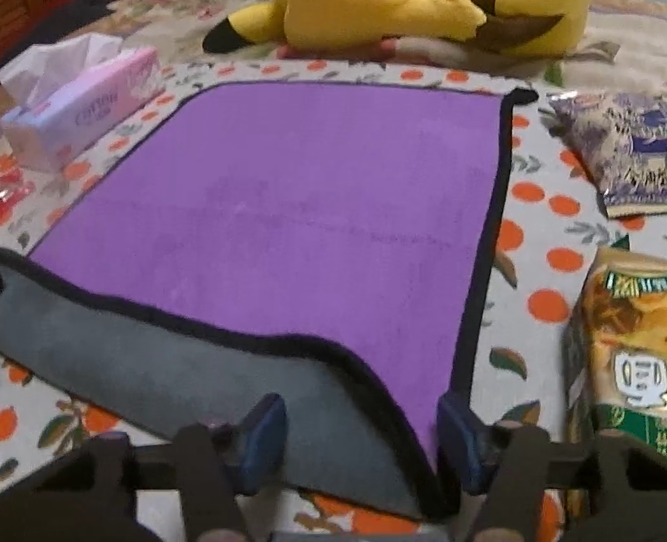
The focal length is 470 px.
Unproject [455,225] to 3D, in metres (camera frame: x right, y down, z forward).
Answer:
(0.065, -0.025, 0.245)

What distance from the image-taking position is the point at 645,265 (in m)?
0.160

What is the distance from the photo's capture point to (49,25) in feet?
2.286

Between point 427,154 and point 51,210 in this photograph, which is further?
point 51,210

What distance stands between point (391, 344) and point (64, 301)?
17.2 cm

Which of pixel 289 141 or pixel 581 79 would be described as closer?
pixel 289 141

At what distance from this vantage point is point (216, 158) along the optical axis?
0.326m

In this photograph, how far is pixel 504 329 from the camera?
0.198 m

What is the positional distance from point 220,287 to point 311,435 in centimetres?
10.7

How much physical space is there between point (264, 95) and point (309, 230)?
7.78 inches

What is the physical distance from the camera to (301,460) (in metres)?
0.154

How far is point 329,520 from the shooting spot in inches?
5.92

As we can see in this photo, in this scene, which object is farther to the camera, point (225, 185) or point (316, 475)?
point (225, 185)

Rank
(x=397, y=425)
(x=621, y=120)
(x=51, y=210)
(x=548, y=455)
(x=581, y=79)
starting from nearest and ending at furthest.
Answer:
(x=548, y=455), (x=397, y=425), (x=621, y=120), (x=51, y=210), (x=581, y=79)

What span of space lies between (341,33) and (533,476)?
18.48 inches

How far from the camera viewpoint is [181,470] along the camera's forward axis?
7.6 centimetres

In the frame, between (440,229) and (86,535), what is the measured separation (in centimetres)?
22.1

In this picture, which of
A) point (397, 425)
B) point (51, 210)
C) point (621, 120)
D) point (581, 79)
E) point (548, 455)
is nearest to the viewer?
point (548, 455)

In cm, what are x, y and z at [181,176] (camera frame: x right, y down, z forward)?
(-10.7, -6.7, 31.6)

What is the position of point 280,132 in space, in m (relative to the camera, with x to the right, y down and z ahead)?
(-0.040, -0.104, 0.341)

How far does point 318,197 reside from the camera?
27.8cm

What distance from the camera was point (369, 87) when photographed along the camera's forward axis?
0.384 meters

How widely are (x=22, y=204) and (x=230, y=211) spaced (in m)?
0.219
